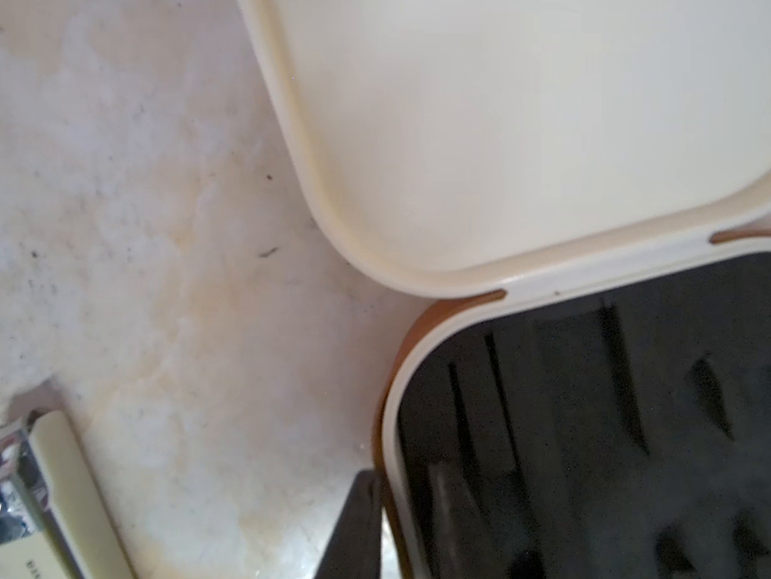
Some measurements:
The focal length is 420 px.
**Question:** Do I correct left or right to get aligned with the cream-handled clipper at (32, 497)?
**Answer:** The answer is left.

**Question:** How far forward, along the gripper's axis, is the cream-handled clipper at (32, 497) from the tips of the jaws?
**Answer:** 0.6 cm along the approach axis.

